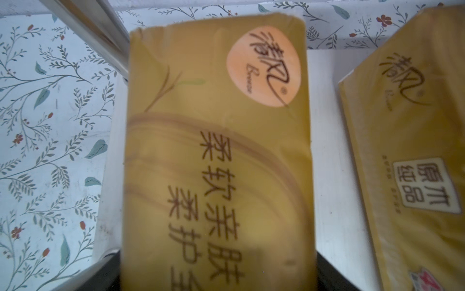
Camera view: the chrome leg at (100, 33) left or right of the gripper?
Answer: I'd say left.
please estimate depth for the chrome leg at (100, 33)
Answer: The camera is 11 cm from the chrome leg at (100, 33).
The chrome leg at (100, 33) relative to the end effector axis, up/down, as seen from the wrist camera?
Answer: Estimate: 10 cm up.
